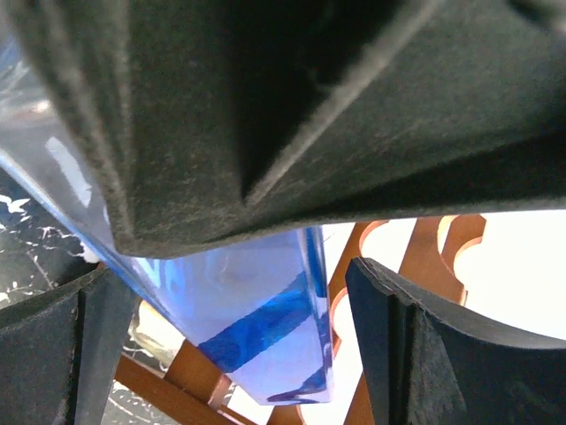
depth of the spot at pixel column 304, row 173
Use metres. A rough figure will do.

Maybe 0.06 metres.

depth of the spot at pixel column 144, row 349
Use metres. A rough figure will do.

Maybe 0.34 metres.

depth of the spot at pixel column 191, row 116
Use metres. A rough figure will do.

Maybe 0.05 metres.

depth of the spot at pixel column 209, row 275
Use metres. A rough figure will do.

Maybe 0.11 metres.

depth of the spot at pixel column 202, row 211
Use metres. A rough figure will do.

Maybe 0.06 metres.

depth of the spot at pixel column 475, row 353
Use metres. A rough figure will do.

Maybe 0.07 metres.

